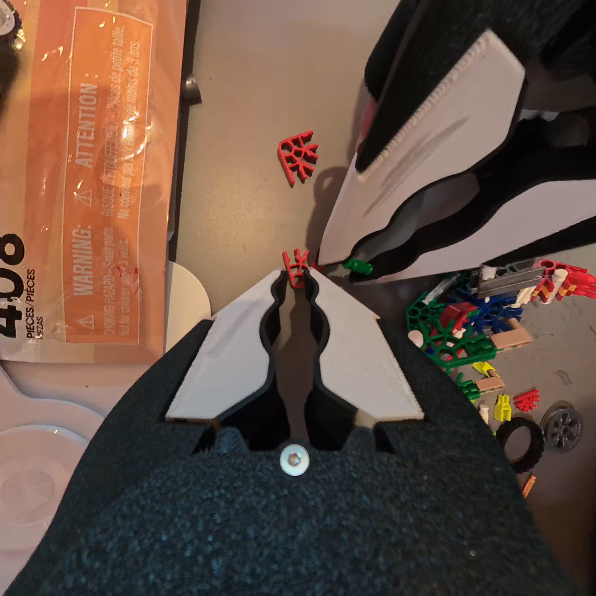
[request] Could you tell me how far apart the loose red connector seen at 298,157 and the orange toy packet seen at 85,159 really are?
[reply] 106mm.
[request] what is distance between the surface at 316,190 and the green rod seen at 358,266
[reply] 62mm.
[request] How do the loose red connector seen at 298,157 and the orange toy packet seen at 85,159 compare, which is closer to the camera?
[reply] The orange toy packet.
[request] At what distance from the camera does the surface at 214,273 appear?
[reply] 147mm.
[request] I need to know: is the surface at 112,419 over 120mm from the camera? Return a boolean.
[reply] False
